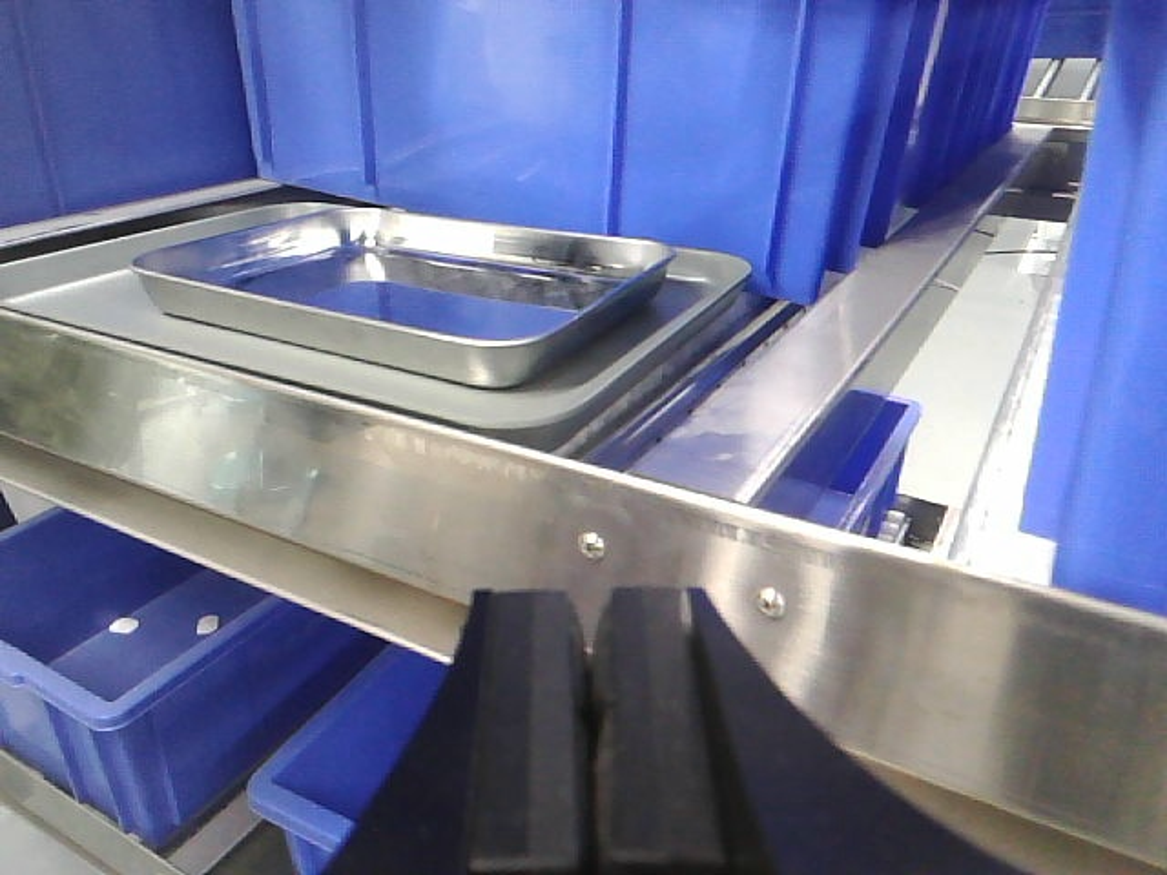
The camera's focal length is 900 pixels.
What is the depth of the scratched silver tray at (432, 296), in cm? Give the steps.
Physical size ≈ 24.2 cm
Edge pixels: (135, 260), (619, 320)
Size in pixels = √((619 − 135)² + (320 − 260)²) = 488 px
Distance from the camera = focal length × physical size / size in pixels = 900 × 24.2 / 488 = 44.6 cm
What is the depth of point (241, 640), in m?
0.79
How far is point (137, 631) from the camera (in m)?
0.95
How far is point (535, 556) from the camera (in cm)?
28.4
